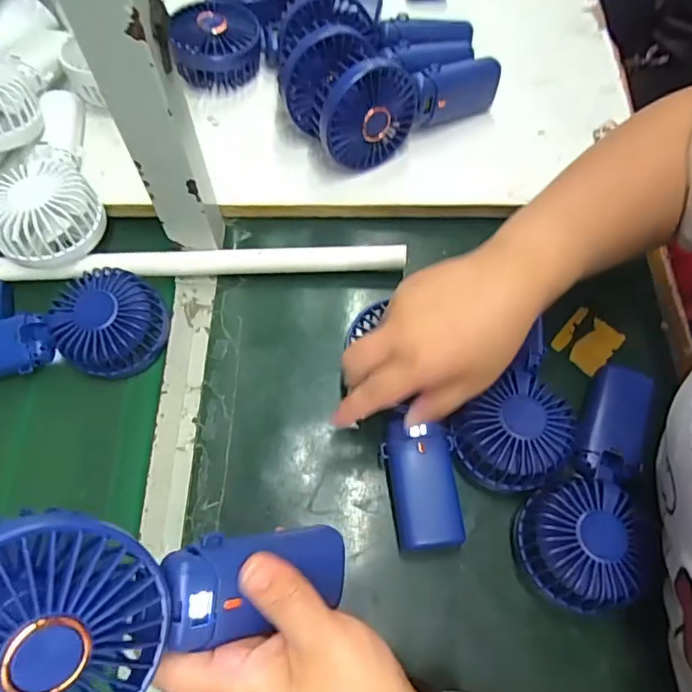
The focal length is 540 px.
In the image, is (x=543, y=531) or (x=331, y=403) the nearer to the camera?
(x=543, y=531)

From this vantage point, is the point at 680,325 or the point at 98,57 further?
the point at 680,325

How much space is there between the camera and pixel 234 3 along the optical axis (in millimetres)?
548

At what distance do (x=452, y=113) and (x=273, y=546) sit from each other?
0.429m

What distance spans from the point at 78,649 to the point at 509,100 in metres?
0.563

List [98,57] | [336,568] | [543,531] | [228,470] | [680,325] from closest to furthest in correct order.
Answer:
[336,568]
[98,57]
[543,531]
[228,470]
[680,325]

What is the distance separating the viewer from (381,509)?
388mm

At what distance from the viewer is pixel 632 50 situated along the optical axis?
0.821m

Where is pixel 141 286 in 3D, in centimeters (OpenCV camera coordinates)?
(-16.4, -4.6, 43.6)

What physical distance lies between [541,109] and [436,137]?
113 millimetres

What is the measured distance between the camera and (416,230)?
0.509m

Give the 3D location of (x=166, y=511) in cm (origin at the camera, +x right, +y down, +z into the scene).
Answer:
(-13.2, 12.2, 38.8)

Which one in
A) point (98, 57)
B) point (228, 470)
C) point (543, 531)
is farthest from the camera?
point (228, 470)

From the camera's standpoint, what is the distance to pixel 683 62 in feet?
2.549

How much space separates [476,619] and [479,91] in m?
0.448

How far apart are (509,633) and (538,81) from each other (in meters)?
0.513

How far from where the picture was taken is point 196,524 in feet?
1.240

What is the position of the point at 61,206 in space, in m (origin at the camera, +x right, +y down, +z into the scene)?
(-0.225, -0.109, 0.433)

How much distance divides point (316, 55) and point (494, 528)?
0.401 metres

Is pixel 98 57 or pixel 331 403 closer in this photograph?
pixel 98 57

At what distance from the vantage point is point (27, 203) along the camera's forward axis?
427 millimetres

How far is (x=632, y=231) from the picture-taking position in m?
0.366

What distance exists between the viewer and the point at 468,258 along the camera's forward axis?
348 millimetres
